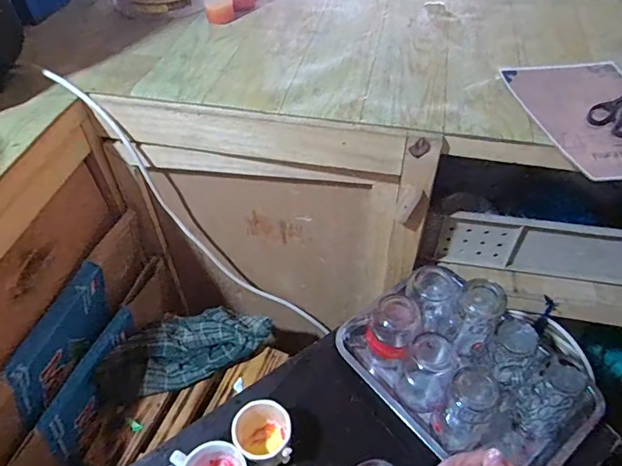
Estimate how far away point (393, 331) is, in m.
0.691
